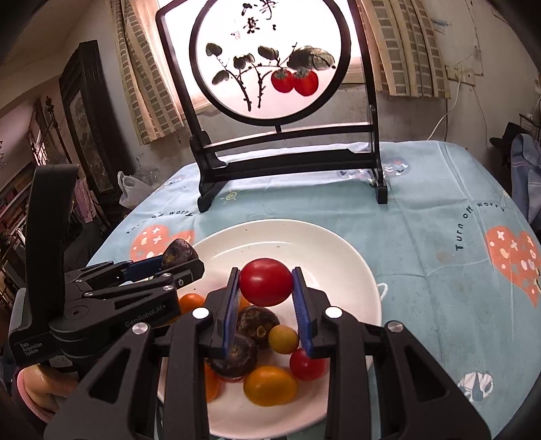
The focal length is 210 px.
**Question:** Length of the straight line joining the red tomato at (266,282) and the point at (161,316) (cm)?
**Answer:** 6.6 cm

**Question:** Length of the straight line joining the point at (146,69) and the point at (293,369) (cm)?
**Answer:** 130.4 cm

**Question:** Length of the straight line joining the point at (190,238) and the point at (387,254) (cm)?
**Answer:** 30.3 cm

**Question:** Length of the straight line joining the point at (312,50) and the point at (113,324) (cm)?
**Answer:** 37.1 cm

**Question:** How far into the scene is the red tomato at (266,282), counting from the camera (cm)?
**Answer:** 10.5 cm

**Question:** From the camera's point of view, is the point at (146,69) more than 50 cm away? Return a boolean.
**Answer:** true

